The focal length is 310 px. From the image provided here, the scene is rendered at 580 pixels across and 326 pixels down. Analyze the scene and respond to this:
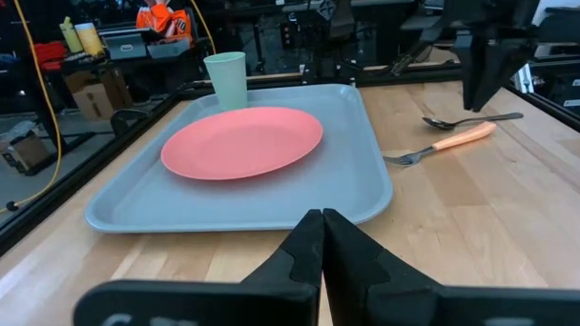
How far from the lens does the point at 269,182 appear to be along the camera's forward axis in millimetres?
400

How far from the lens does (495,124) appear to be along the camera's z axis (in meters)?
0.486

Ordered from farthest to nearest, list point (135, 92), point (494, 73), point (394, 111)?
point (135, 92)
point (394, 111)
point (494, 73)

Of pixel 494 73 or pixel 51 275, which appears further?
pixel 494 73

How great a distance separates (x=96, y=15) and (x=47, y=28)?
0.404 meters

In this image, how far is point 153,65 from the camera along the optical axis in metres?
1.840

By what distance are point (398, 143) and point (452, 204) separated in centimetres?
14.9

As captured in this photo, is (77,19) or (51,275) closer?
(51,275)

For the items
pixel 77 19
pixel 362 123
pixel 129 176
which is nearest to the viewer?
pixel 129 176

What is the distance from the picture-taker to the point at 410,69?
0.734m

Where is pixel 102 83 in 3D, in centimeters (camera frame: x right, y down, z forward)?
(-179.4, -76.2, 295.8)

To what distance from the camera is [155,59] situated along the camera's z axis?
1.759m

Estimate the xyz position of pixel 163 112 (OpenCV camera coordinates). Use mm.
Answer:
(-276, -111, 677)

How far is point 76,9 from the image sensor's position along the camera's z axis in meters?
2.753

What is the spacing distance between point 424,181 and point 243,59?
0.419 m

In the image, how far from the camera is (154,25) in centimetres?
181.4

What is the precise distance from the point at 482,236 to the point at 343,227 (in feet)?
0.862

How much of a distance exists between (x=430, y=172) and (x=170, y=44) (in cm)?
175.7

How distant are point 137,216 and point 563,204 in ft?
1.531

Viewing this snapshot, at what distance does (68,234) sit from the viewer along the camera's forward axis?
14.01 inches

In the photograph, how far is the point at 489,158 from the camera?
40.1 cm

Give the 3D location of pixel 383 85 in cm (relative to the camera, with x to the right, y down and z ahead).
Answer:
(21.5, -17.8, 70.7)

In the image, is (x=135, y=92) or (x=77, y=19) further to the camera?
(x=135, y=92)
